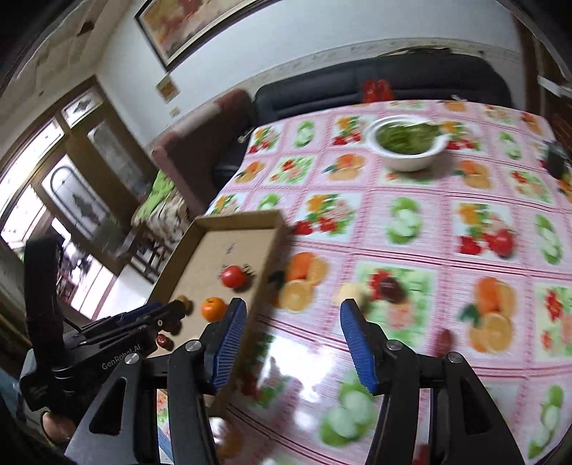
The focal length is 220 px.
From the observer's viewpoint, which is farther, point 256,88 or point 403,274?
point 256,88

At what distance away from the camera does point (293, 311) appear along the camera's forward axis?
0.258 m

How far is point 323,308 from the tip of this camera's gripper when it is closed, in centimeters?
12.7

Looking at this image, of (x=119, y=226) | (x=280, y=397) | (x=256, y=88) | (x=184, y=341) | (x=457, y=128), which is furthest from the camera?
(x=119, y=226)

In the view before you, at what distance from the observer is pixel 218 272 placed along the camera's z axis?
0.340 meters

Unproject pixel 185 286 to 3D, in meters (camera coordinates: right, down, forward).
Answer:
(-0.188, 0.071, 0.350)

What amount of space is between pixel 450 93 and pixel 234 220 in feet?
4.689

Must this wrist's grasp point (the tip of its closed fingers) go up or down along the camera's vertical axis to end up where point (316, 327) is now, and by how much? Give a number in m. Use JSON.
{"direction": "down", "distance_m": 0.054}

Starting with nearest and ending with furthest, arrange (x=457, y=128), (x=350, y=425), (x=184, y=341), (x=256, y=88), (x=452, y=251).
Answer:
(x=350, y=425) → (x=452, y=251) → (x=184, y=341) → (x=457, y=128) → (x=256, y=88)

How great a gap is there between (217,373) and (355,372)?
166mm

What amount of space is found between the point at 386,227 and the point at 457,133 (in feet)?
0.981

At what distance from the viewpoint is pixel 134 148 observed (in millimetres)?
2391

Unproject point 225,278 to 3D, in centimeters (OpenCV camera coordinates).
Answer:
(-9.1, 4.4, 29.1)

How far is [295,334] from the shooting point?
0.237 metres

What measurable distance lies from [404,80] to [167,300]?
1.494 m

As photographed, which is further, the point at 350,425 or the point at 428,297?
the point at 428,297

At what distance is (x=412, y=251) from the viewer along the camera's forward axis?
24.2 centimetres

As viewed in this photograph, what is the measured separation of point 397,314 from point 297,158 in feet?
1.294

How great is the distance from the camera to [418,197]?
0.285 metres

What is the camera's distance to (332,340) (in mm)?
218

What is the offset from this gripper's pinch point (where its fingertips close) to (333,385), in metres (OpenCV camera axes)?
(0.040, 0.102, 0.056)

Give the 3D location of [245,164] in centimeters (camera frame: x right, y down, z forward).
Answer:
(-12.7, -22.3, 55.9)

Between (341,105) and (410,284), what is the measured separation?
54.15 inches

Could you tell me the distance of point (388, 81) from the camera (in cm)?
93.7

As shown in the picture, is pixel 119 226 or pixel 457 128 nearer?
pixel 457 128

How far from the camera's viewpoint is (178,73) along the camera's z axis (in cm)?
149.0

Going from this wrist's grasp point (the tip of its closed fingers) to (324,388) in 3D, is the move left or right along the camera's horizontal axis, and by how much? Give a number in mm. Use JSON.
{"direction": "right", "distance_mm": 31}
